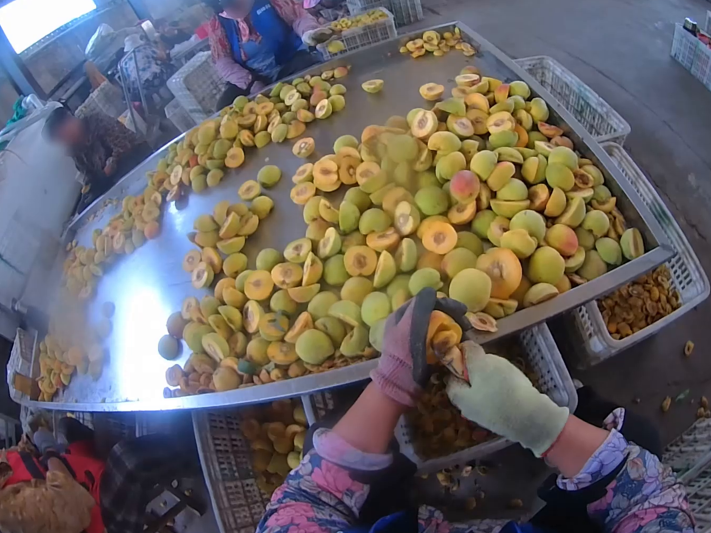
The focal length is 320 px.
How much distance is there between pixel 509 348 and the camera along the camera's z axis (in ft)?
2.345

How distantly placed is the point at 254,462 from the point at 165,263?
0.658 meters

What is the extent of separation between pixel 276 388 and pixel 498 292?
376mm

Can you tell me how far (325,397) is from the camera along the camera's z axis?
757 millimetres

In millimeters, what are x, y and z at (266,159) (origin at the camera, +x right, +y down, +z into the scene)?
(-262, -304, 876)

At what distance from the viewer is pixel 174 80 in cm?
160.7

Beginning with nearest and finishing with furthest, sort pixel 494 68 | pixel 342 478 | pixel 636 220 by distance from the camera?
pixel 342 478
pixel 636 220
pixel 494 68

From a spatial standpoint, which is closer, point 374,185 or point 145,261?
point 374,185

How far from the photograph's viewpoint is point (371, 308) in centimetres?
48.3

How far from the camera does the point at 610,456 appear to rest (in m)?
0.206

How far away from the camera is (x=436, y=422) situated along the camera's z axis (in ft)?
2.191

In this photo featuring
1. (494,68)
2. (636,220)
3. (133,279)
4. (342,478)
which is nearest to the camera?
(342,478)

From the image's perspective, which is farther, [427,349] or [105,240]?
[105,240]

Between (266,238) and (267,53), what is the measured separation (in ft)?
3.070

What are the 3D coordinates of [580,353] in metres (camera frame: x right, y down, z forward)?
(0.581, 0.241, 0.680)

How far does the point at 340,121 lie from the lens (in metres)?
0.873

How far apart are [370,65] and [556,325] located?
3.320ft

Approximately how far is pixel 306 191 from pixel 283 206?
0.324 ft

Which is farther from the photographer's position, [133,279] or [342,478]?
[133,279]

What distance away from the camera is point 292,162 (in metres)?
0.833

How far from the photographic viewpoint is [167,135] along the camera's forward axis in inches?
95.75

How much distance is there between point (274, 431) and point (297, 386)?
17.60 inches

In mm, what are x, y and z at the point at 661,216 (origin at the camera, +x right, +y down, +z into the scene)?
(799, -119, 558)
